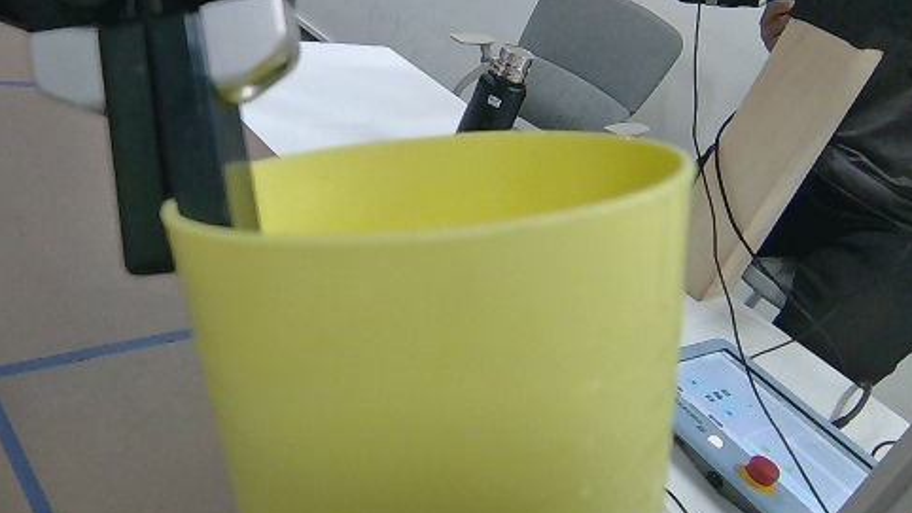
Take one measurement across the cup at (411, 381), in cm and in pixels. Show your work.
Physical size: about 8.0 cm
Edges: (207, 381), (672, 381)
Apparent size = 672 - 207 = 465 px
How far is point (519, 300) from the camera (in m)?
0.127
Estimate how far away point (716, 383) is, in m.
1.001
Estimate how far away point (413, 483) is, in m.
0.136
